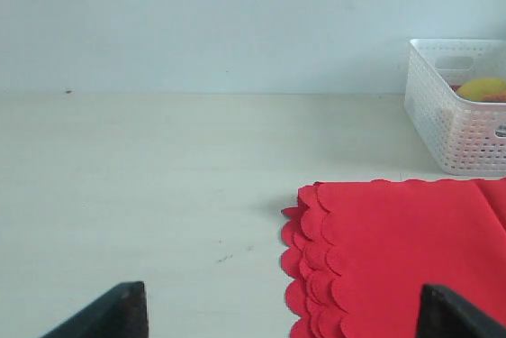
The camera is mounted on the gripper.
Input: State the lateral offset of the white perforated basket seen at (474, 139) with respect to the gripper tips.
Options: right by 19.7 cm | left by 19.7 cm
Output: right by 19.7 cm
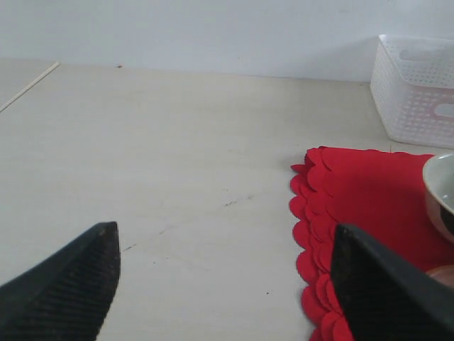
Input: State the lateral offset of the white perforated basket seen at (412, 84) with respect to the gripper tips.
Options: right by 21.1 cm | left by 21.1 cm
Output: right by 21.1 cm
